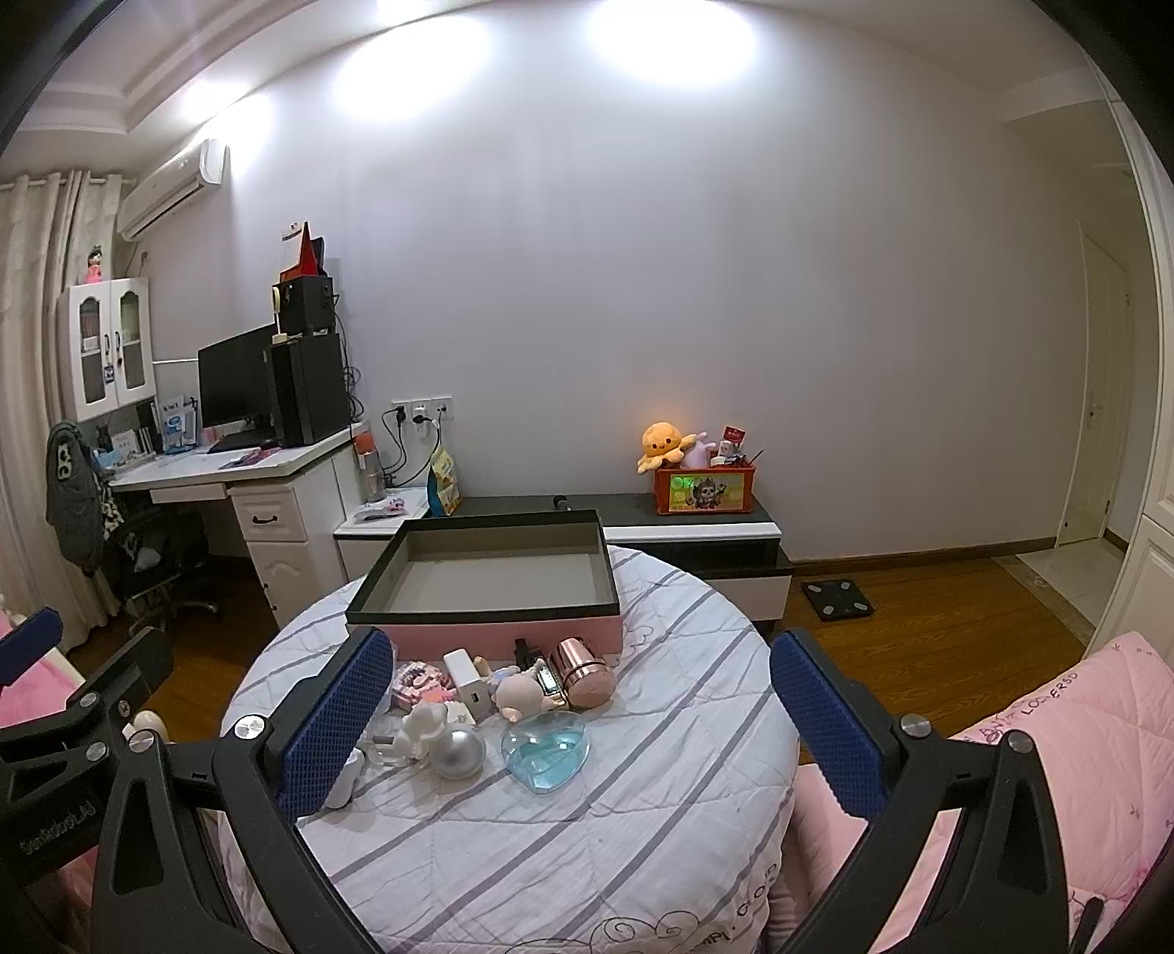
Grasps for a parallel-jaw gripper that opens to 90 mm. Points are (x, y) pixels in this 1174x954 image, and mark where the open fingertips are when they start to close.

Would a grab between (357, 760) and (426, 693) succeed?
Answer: No

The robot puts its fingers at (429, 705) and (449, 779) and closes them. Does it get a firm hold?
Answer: Yes

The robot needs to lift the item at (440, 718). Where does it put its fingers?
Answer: [[395, 782], [459, 705]]

